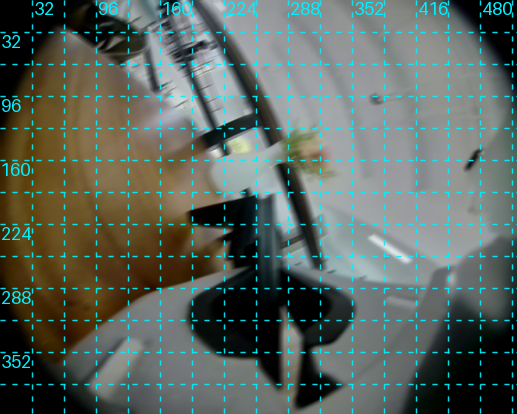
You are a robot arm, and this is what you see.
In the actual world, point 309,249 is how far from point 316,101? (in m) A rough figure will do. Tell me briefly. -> About 4.6 meters.
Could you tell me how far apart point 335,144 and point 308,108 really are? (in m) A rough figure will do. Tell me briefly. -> 1.6 meters
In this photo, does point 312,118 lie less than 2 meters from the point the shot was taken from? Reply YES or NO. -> NO
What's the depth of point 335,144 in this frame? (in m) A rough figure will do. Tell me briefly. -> Close to 3.3 meters.
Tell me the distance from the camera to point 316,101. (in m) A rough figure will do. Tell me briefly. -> Somewhere near 3.0 meters.
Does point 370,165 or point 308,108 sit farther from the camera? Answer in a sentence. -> It's point 308,108.
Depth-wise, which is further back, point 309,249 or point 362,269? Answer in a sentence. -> It would be point 362,269.
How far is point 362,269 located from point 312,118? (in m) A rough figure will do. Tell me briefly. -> Roughly 5.4 meters in a straight line.
